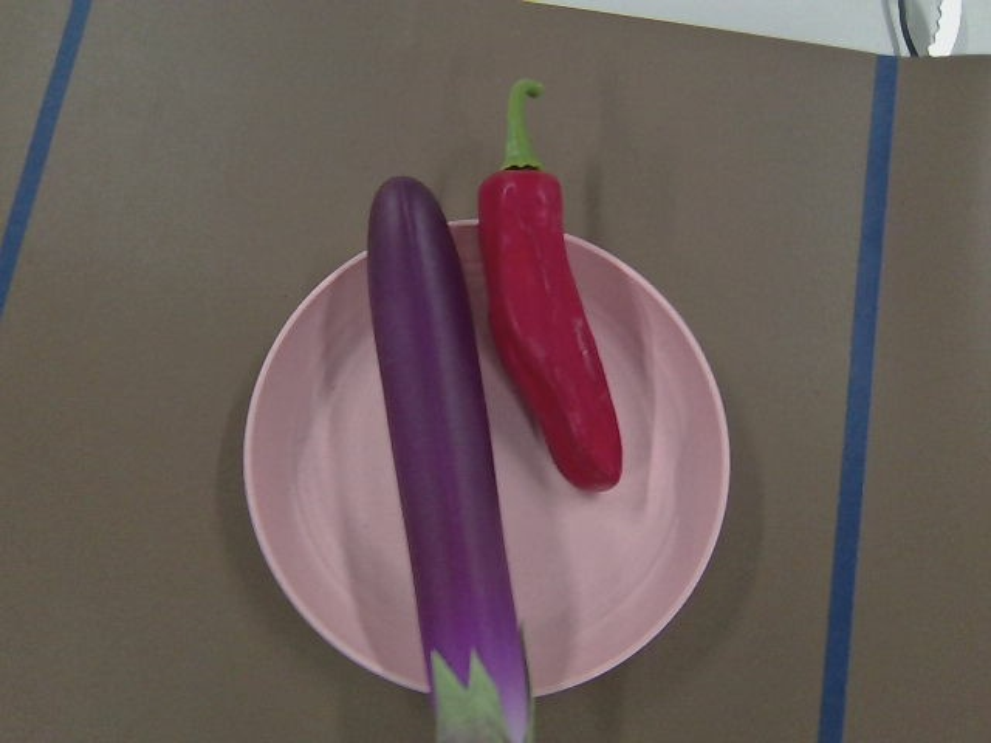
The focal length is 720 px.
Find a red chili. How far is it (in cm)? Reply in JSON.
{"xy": [550, 356], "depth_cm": 29.7}
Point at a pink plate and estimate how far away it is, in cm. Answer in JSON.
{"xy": [621, 588], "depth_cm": 31.2}
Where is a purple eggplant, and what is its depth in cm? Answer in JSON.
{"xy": [443, 465], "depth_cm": 27.5}
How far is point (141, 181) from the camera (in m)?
0.364
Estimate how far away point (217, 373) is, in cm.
34.6
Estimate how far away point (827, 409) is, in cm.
33.3
